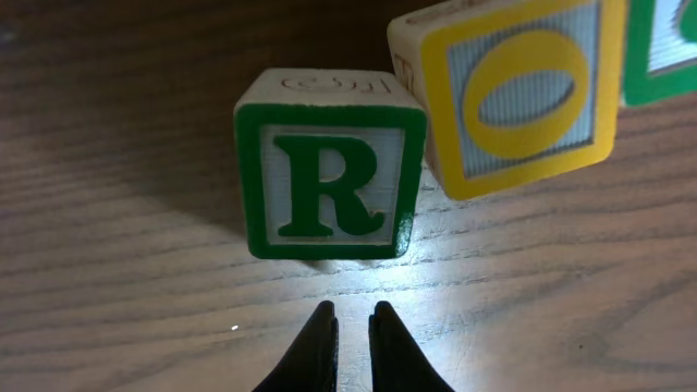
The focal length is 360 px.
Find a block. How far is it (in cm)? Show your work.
Position in the image: (330, 124)
Edge pixels: (240, 162), (420, 167)
Size in the image = √((420 − 240)² + (167 − 162)²) = 180 px
Real size ≈ 2.9 cm
Depth = focal length × real size / size in the image = 360 × 2.9 / 180 = 5.8 cm
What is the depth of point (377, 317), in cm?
8.3
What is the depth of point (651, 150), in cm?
9.4
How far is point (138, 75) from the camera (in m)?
0.076
